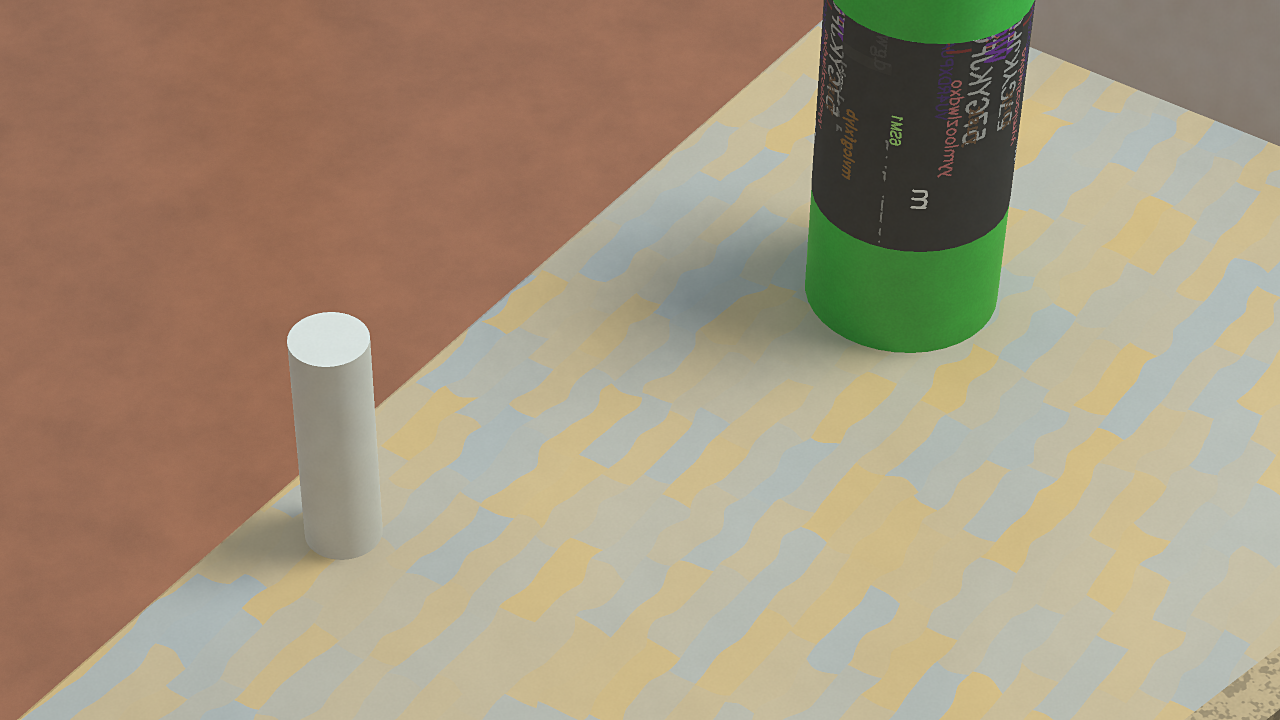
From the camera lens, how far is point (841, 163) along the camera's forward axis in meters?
0.843

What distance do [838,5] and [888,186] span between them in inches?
2.26

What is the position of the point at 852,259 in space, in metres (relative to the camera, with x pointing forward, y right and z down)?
(0.861, 0.063, -0.030)

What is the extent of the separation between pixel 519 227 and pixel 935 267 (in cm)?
145.5

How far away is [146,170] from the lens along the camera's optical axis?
2345 millimetres

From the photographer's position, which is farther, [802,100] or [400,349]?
[400,349]

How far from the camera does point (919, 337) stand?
87.3 centimetres

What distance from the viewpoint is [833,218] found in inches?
33.79

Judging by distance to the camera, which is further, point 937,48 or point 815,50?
point 815,50

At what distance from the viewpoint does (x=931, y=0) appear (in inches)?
31.14

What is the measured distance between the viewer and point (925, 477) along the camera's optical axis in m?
0.837

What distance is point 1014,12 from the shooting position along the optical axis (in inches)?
31.68

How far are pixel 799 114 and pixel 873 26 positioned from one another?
0.163 meters

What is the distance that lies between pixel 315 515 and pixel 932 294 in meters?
0.198

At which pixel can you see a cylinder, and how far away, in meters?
[336,434], 0.777 meters

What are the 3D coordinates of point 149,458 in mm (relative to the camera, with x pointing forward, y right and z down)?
(2095, -356, 72)

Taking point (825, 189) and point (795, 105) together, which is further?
point (795, 105)

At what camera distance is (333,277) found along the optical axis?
7.376 ft
